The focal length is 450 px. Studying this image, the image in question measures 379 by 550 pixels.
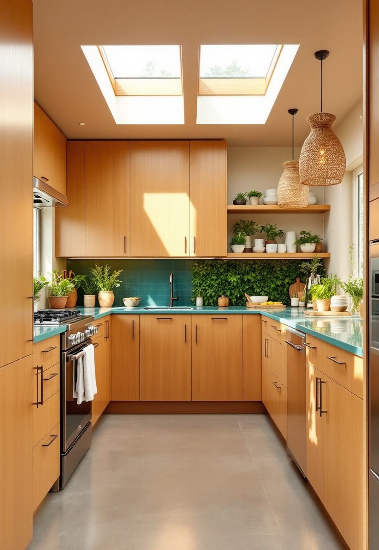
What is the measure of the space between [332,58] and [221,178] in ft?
5.65

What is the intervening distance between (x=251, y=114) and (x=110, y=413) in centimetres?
300

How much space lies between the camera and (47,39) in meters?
2.70

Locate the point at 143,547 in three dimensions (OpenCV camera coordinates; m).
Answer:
(-0.21, 1.22, 2.01)

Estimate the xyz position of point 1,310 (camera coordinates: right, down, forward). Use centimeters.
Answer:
(-69, 13, 167)

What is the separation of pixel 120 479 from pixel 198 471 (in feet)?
1.57

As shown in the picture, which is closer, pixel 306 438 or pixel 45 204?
pixel 306 438

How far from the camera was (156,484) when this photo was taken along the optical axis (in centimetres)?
265

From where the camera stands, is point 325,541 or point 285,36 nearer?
point 325,541

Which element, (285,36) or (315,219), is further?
(315,219)

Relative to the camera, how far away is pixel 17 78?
73.1 inches

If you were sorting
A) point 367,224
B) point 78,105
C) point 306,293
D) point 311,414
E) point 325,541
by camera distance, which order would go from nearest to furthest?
point 367,224 → point 325,541 → point 311,414 → point 78,105 → point 306,293

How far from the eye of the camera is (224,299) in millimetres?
4656

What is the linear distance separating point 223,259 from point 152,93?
5.79ft

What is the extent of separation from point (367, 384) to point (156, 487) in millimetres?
1541

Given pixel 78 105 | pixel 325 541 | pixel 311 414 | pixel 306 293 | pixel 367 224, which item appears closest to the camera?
pixel 367 224

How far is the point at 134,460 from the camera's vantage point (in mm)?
3006

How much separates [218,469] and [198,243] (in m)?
2.21

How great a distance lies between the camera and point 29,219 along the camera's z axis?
2016mm

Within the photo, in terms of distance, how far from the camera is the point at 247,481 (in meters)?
2.69

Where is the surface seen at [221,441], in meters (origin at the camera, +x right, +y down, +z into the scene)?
(0.24, 1.25, 3.39)

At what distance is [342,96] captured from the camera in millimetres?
3504

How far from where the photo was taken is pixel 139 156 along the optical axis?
4.48 metres
